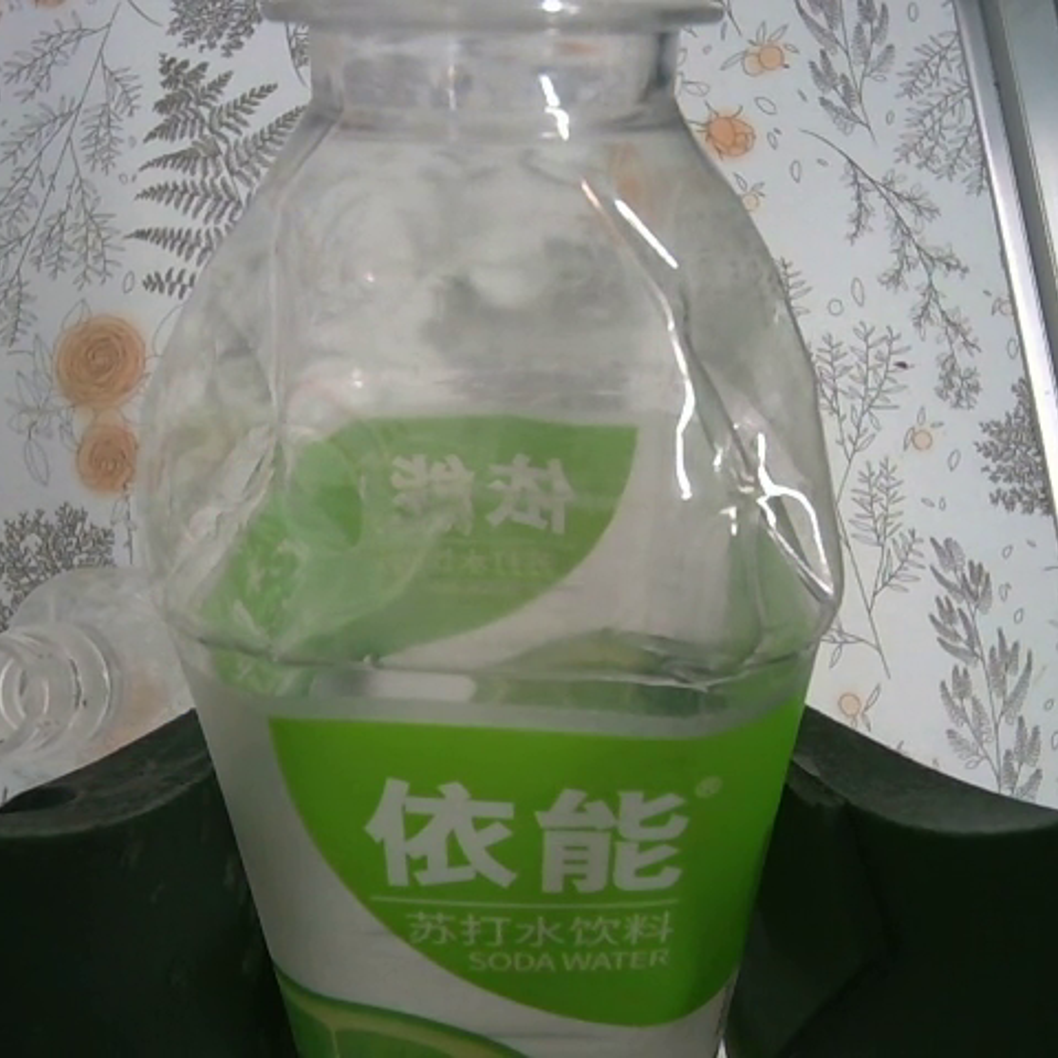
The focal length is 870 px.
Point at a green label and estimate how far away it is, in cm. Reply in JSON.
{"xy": [474, 858], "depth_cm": 7.1}
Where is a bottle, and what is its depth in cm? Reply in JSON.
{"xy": [78, 682], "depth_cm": 19.8}
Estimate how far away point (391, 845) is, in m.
0.07
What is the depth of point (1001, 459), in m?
0.33
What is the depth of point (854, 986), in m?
0.06
